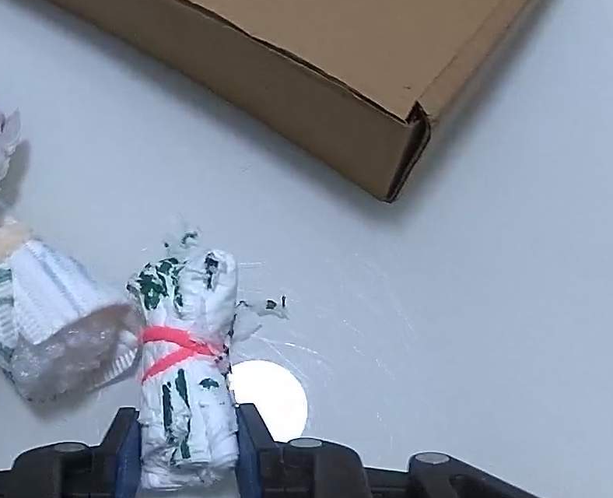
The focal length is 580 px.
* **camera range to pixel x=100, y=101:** 21.0 cm
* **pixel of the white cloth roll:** x=28, y=294
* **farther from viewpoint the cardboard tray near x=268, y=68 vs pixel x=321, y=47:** pixel x=321, y=47
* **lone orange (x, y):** no lone orange visible
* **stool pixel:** stool not visible
